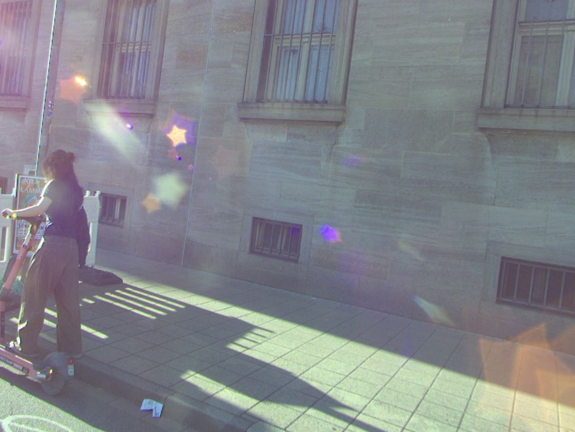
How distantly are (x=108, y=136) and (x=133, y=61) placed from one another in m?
1.37

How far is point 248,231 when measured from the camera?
780 cm

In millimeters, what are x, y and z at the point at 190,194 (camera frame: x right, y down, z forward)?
(-1595, -336, 8269)

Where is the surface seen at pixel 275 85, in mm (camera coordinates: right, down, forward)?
(-193, -1952, 8036)

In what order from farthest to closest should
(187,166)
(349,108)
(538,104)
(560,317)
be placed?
(187,166), (349,108), (538,104), (560,317)

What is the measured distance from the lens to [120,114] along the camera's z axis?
885cm

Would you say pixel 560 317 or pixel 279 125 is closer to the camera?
pixel 560 317

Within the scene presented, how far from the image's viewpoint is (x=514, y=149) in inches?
250

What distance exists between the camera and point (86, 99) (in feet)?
29.9

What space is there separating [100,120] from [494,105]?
6.47 meters

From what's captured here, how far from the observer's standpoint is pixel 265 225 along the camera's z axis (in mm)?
7995

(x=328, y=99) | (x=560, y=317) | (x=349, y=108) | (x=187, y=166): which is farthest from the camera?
(x=187, y=166)

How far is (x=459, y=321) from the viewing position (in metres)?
6.52

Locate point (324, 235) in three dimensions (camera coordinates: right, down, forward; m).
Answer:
(0.48, 0.26, 7.29)

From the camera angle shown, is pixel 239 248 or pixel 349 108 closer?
pixel 349 108

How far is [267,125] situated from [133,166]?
2.64 meters

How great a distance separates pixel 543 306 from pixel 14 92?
10.1 meters

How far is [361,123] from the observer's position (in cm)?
710

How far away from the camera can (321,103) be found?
24.5 ft

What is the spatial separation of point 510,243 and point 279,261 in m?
2.98

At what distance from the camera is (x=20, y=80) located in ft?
32.9

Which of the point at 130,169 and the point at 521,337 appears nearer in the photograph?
the point at 521,337

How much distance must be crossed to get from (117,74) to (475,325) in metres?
7.23
